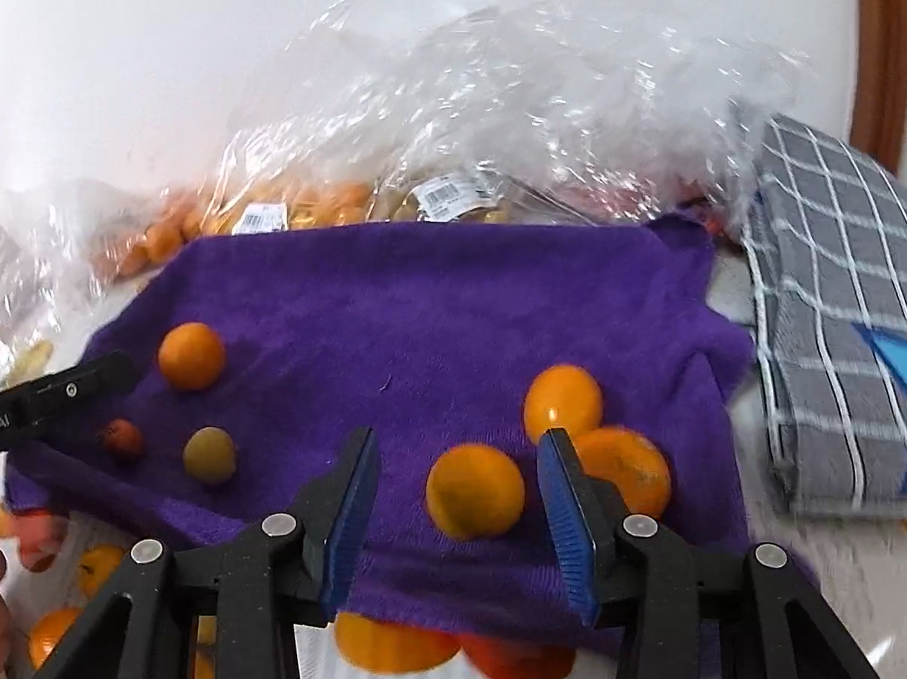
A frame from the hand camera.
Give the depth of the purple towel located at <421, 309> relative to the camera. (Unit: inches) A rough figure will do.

10 inches

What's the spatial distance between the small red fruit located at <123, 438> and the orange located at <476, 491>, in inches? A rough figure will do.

7 inches

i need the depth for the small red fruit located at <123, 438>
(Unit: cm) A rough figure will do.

18 centimeters

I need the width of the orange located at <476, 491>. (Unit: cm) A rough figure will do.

3 centimeters

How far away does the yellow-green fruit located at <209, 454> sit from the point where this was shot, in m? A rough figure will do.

0.17 meters

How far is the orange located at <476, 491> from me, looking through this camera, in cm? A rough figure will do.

14 centimeters

